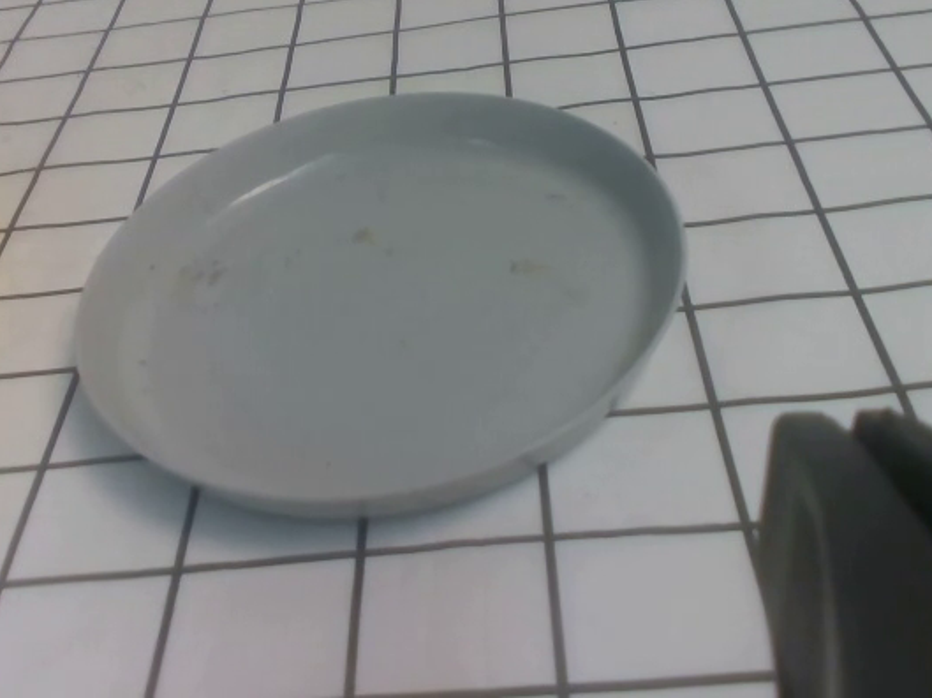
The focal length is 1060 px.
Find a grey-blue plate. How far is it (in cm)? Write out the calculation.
Pixel: (388, 300)
Edge pixels: (77, 336), (682, 276)
Size in pixels = √((682 - 77)² + (336 - 276)²) = 608 px
Physical size ≈ 18.3 cm
Depth = focal length · physical size / size in pixels = 1060 · 18.3 / 608 = 31.9 cm
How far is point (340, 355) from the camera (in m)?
0.323
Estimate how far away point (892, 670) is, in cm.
6.7
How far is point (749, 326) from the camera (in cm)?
31.6
